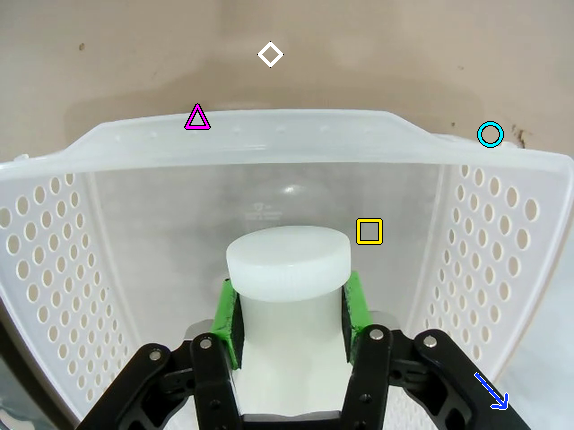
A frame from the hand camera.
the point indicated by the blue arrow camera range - 63 mm
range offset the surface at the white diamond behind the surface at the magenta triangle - 59 mm
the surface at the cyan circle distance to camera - 142 mm
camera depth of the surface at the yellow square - 164 mm
